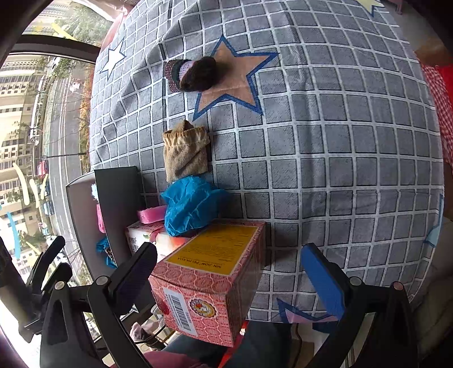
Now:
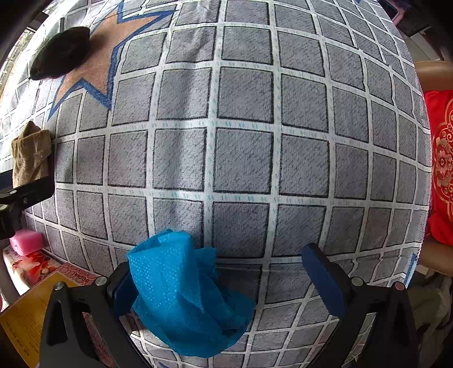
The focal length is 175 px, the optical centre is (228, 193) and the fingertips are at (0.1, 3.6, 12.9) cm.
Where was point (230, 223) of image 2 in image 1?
[337, 167]
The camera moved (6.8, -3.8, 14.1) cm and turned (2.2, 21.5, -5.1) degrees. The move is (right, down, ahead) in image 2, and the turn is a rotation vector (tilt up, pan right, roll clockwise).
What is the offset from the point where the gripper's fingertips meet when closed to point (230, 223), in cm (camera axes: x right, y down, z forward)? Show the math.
In image 1: (337, 167)
Lens distortion: too large to triangulate
Depth by eye ≈ 11.9 cm
Right of the camera = (x − centre x) × depth / focal length = (230 − 228) × 11.9 / 175 = 0.1 cm
Down from the camera = (y − centre y) × depth / focal length = (223 − 193) × 11.9 / 175 = 2.0 cm
From the fingertips = (right, down, depth) − fingertips = (0.1, 2.0, 11.9) − (0.1, 3.6, 12.9) = (0.0, -1.6, -1.0) cm
Would the fingertips close on that exact spot? no
